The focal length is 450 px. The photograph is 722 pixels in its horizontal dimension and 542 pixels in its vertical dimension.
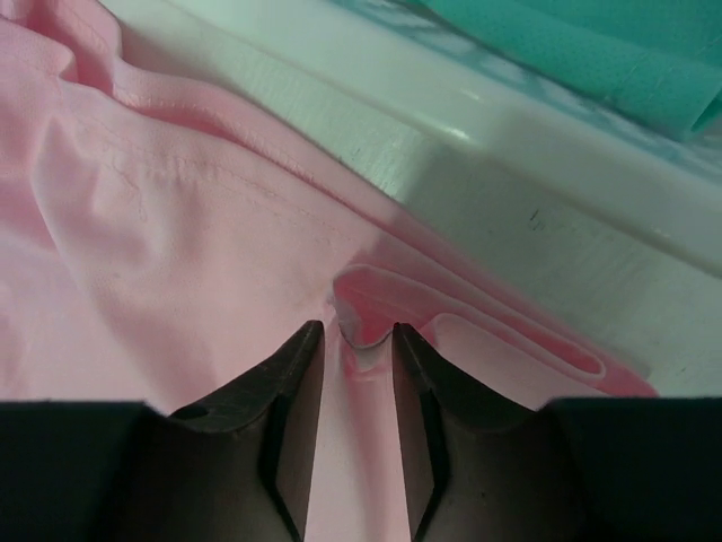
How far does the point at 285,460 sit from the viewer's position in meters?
0.084

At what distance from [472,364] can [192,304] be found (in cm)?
11.4

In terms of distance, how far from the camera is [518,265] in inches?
5.71

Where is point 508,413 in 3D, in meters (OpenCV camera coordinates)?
(0.024, 0.023, 0.071)

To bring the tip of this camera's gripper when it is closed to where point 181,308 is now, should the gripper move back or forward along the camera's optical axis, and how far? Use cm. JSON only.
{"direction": "forward", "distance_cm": 3.7}

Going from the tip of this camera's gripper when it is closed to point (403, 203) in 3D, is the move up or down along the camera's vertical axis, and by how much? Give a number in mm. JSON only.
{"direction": "up", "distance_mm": 41}

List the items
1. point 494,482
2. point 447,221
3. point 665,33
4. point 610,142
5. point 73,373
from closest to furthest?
point 494,482
point 665,33
point 610,142
point 447,221
point 73,373

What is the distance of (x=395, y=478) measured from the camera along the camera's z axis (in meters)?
0.181

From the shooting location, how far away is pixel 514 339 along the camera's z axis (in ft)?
0.490

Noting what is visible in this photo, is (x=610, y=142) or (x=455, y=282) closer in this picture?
(x=610, y=142)

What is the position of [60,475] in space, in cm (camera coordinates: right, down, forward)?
(-2.0, 1.4, 3.0)

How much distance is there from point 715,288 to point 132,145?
0.201 meters

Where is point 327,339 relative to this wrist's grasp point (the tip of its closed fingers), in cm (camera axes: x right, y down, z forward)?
(-0.8, 0.7, 1.5)

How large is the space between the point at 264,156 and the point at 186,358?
9.7 cm

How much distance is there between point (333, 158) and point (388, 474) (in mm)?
127

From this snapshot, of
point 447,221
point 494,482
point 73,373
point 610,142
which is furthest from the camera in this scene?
point 73,373

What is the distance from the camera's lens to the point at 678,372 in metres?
0.141

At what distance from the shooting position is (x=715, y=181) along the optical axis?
12.2cm

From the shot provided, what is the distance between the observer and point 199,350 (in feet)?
0.633

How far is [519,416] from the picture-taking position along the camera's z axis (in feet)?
0.226

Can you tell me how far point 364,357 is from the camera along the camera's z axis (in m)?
0.162

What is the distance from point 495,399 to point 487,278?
7.3cm

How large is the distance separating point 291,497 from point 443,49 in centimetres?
12.5

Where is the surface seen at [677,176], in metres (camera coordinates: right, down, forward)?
(0.090, -0.026, 0.124)

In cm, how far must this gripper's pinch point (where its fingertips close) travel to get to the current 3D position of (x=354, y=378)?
2.9

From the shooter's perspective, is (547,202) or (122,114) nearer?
(547,202)

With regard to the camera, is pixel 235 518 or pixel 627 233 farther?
pixel 627 233
